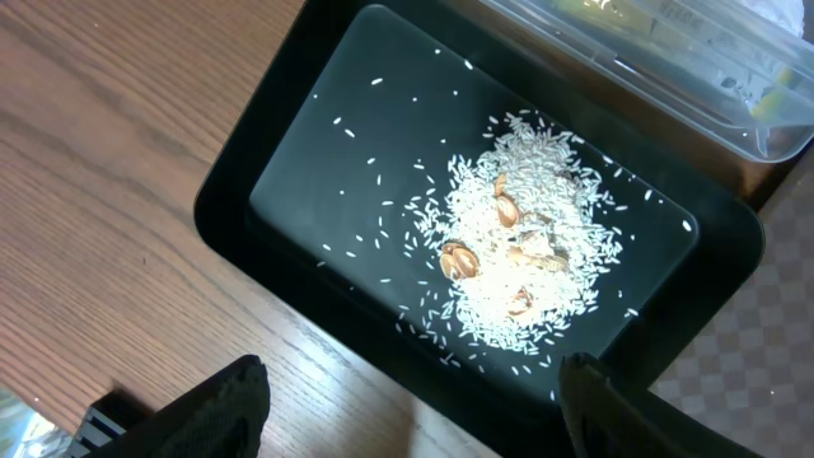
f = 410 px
Would you say the black tray near column 270, row 215 is less than 13cm from the gripper's fingertips?
Answer: no
